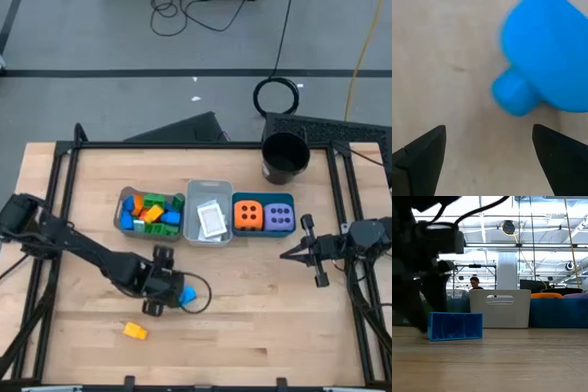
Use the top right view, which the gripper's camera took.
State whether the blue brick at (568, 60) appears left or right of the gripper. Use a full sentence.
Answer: Relative to the gripper, the blue brick at (568, 60) is on the right.
